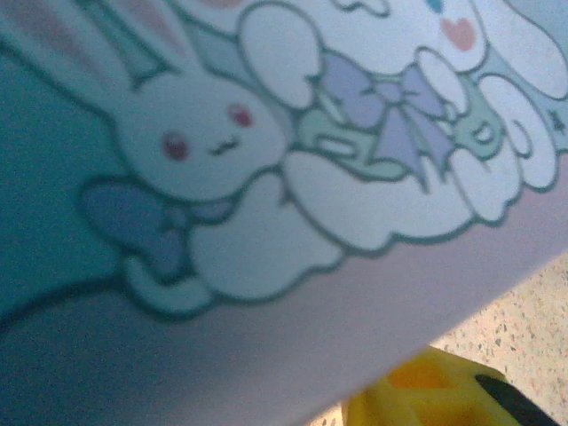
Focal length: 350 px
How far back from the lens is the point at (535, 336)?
Roughly 0.177 m.
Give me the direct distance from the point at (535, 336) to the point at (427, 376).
Roughly 0.155 m.
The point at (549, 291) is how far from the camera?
Roughly 0.196 m.
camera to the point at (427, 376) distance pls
Roughly 0.065 m.
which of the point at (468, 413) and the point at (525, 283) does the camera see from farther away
The point at (525, 283).
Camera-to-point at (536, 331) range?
Roughly 0.178 m.
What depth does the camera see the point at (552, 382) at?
Roughly 0.174 m.
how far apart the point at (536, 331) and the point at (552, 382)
Roughly 0.025 m.
